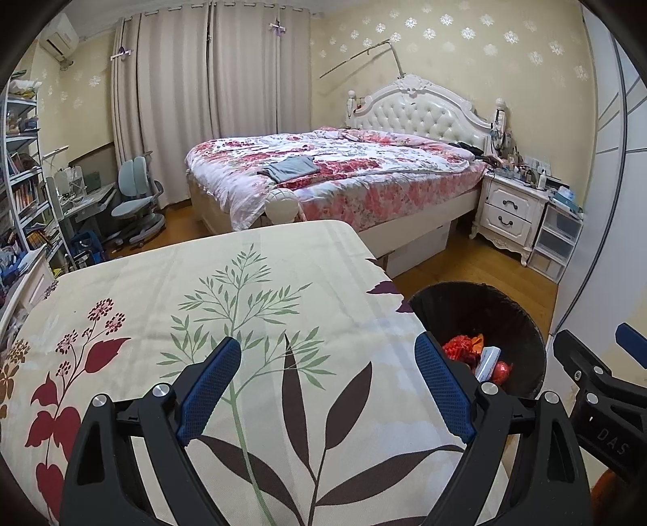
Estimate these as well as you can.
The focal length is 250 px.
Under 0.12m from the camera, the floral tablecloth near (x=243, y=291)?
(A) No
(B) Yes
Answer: (A)
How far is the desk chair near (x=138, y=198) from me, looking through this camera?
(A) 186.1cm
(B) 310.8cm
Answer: (A)
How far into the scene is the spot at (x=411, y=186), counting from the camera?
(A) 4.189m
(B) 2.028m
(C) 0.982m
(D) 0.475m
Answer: (C)
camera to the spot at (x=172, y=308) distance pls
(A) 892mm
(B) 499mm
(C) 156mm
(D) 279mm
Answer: (D)
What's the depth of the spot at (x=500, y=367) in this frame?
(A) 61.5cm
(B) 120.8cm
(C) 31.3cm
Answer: (C)
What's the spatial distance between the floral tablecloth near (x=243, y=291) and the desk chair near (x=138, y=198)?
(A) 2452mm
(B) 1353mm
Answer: (A)
